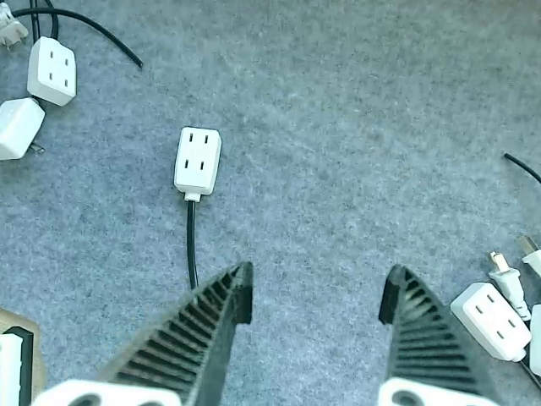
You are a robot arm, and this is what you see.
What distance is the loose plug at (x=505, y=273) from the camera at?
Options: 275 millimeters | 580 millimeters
275 millimeters

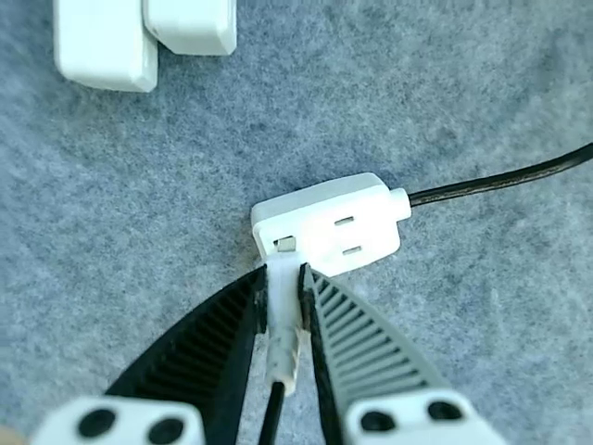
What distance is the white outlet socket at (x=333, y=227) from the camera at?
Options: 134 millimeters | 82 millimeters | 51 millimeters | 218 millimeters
134 millimeters

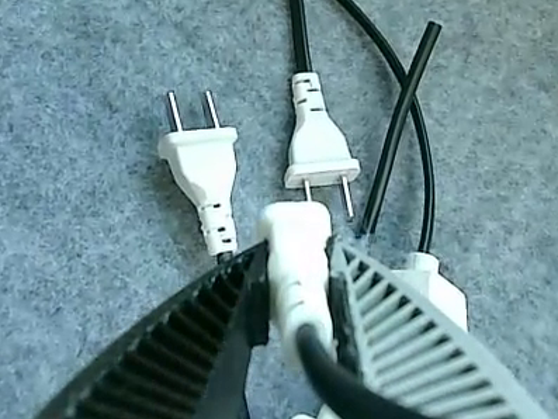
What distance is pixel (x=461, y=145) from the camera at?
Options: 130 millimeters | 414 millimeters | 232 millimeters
232 millimeters

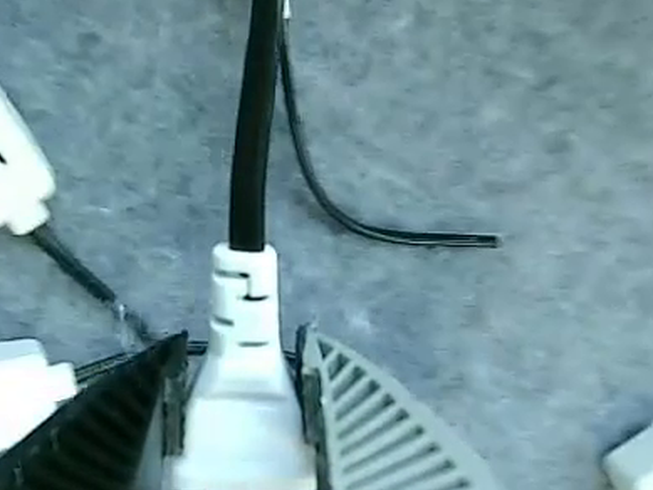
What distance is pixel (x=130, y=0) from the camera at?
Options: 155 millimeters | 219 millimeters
219 millimeters

